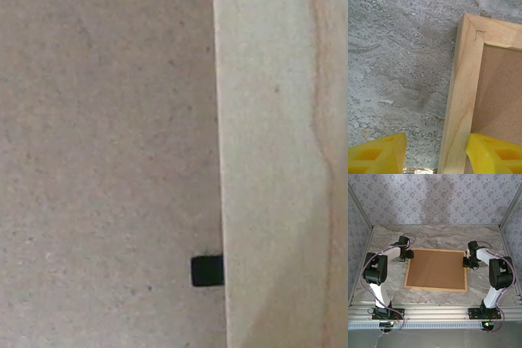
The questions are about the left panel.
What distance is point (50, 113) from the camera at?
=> 3.8 in
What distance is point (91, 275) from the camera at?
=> 4.0 in
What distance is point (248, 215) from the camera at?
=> 3.0 in
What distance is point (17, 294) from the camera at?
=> 4.2 in
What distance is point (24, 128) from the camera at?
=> 3.9 in
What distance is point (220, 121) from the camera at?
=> 3.0 in
